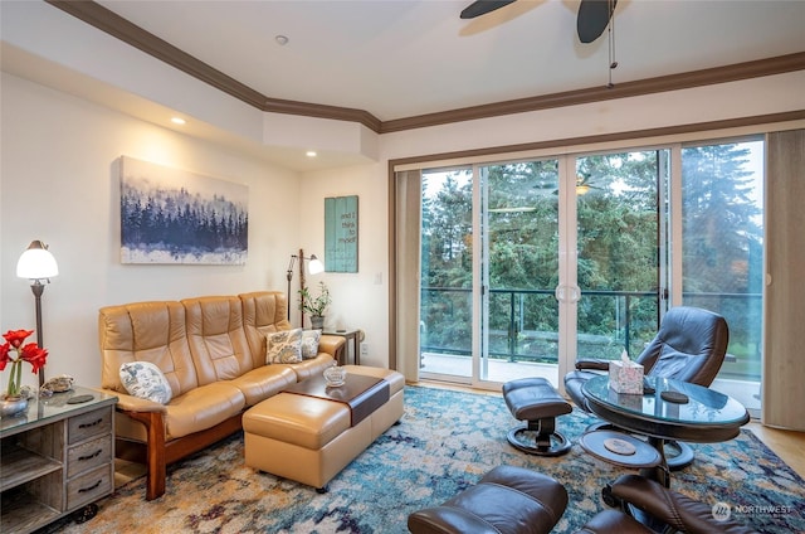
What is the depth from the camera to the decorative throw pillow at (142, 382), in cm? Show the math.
Edges: (118, 373), (171, 389)
True span across the view ≈ 36.8 cm
Span in pixels = √((171 - 118)² + (389 - 373)²) = 55 px
Focal length ≈ 380 px
Distance = focal length · true span / span in pixels = 380 · 36.8 / 55 = 254.3 cm
